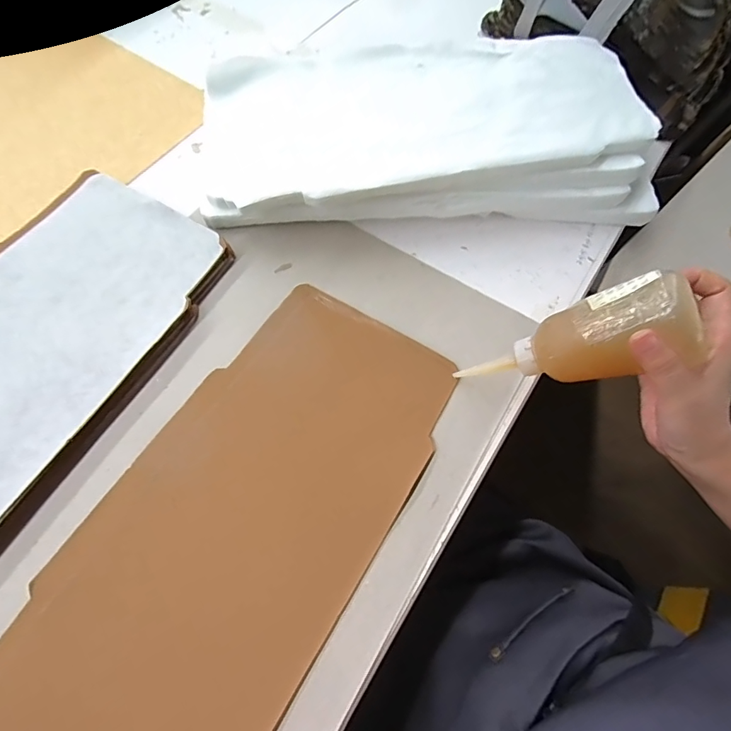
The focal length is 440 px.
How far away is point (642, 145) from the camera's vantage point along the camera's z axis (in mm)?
432

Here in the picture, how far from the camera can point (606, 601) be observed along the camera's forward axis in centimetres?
38.9

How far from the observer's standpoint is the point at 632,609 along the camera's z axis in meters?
0.384

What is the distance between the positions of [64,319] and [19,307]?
41 mm

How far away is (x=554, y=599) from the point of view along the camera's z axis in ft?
1.291

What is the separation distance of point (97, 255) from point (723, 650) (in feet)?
1.713

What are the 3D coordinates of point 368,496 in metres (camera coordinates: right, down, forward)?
(0.003, 0.102, 0.346)

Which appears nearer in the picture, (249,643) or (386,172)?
(249,643)

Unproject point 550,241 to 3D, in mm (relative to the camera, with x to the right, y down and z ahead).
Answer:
(192, -129, 461)

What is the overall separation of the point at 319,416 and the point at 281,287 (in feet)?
0.460

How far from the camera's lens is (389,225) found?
455 mm

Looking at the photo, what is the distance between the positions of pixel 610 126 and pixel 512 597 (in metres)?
0.452

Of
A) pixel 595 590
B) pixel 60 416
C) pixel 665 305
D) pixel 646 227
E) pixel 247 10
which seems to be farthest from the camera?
pixel 247 10

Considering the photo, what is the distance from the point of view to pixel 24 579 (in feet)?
1.030

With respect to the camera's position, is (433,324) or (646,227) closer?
(433,324)

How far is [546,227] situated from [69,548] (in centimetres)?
51.5

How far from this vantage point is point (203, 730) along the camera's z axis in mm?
282

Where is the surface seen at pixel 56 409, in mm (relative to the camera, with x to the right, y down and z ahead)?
(-243, 34, 348)

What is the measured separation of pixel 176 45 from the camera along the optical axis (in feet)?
1.819

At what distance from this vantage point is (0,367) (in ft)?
1.176

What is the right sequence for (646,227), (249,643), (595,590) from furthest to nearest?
1. (646,227)
2. (595,590)
3. (249,643)

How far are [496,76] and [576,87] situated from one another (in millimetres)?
80

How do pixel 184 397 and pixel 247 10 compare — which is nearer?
pixel 184 397
